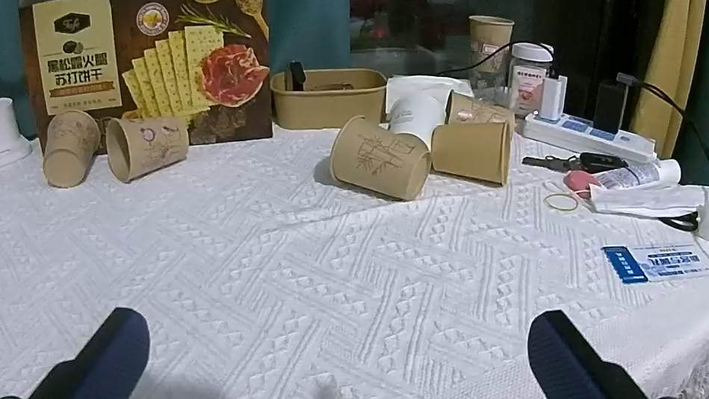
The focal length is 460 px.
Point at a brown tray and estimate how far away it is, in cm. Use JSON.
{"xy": [329, 97], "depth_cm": 62.6}
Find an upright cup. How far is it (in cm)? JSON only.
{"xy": [490, 41], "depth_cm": 68.3}
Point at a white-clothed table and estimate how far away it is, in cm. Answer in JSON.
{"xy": [314, 276], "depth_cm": 35.9}
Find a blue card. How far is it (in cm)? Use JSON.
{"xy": [658, 261], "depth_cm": 34.8}
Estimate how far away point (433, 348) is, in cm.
29.0
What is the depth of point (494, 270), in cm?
36.1
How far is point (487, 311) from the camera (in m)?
0.32
